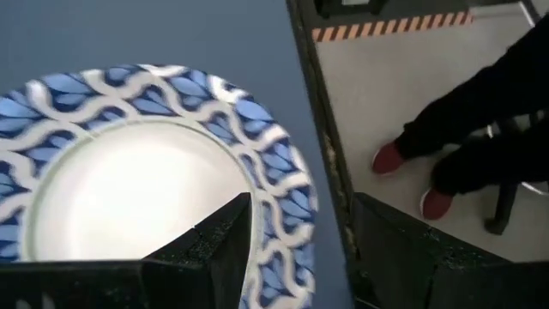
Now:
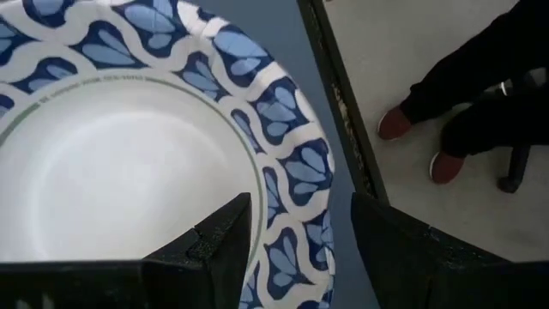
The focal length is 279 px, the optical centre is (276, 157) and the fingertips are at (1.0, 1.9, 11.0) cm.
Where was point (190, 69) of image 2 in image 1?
[212, 122]
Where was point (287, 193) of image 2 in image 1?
[279, 223]
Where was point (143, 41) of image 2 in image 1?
[180, 100]
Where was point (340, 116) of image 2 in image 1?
[328, 160]
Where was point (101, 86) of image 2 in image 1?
[140, 126]
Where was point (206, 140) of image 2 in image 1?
[216, 173]
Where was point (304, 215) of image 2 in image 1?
[292, 242]
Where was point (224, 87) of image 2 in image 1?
[237, 137]
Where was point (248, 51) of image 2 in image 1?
[258, 115]
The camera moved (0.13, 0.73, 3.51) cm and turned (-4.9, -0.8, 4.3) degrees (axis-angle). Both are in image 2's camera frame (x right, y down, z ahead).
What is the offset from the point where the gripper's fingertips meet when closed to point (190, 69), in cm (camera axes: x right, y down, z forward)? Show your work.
Match in image 1: (212, 122)
Lens distortion: small
With the camera's turn undone = (212, 122) rotated by (4.9, 0.8, -4.3) degrees = (212, 102)
Disparity in y = 102 - 69 = 33 px
Pixels from centre = 102 - 157 = -55 px
Depth = (focal length × move down - pixels from centre × move ahead) / disparity = (279 × 0.73 - (-55) × 3.51) / 33 = (203.67 - (-193.05)) / 33 = 396.72 / 33 = 12.0 cm
Right of the camera = (x - centre x) × depth / focal length = (190 - 276) × 12.0 / 279 = -3.7 cm
Down from the camera = (y - centre y) × depth / focal length = (69 - 157) × 12.0 / 279 = -3.8 cm
From the fingertips = (right, down, depth) - fingertips = (-3.7, -3.8, 12.0) - (1.0, 1.9, 11.0) = (-4.7, -5.7, 1.0) cm
Would the fingertips close on that exact spot? no
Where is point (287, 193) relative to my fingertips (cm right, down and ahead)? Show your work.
Match in image 1: (279, 223)
Lens distortion: small
With the camera's turn undone = (279, 223) rotated by (4.9, 0.8, -4.3) degrees = (287, 198)
Disparity in y = 198 - 193 = 5 px, too small to triangulate
Depth ≈ 11.9 cm
Right of the camera = (x - centre x) × depth / focal length = (287 - 276) × 11.9 / 279 = 0.5 cm
Down from the camera = (y - centre y) × depth / focal length = (193 - 157) × 11.9 / 279 = 1.5 cm
From the fingertips = (right, down, depth) - fingertips = (0.5, 1.5, 11.9) - (1.0, 1.9, 11.0) = (-0.5, -0.4, 0.9) cm
Would the fingertips close on that exact spot? maybe
